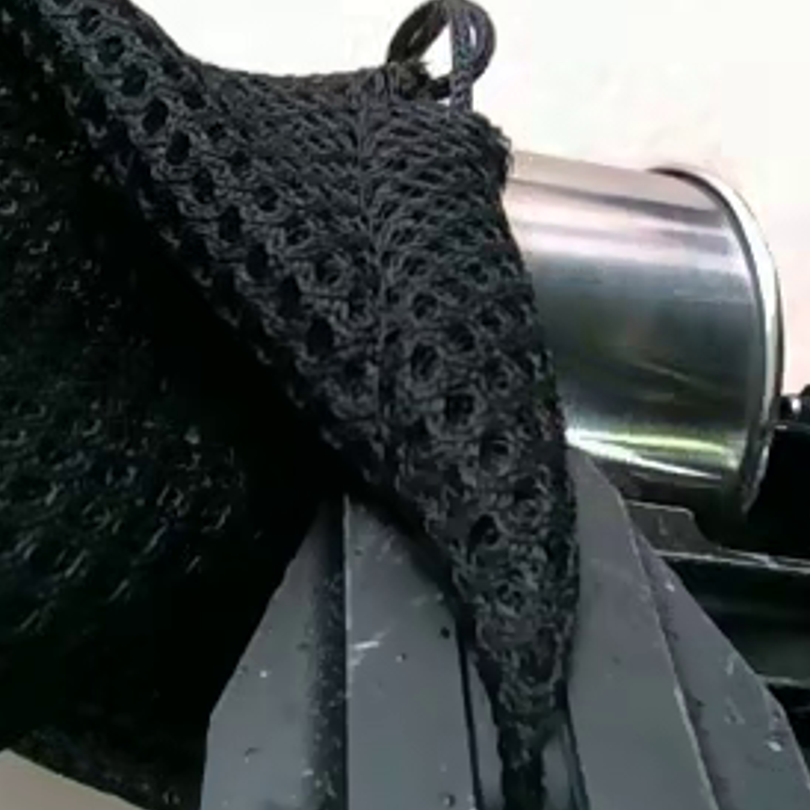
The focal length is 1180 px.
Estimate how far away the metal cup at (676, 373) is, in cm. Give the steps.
Actual size ≈ 3.6 cm
Opposite edges: (620, 169), (716, 516)
Size in pixels = √((716 − 620)² + (516 − 169)²) = 360 px
Depth = focal length × actual size / size in pixels = 1180 × 3.6 / 360 = 11.8 cm
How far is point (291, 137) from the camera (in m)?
0.095
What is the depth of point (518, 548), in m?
0.067
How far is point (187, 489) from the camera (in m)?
0.083
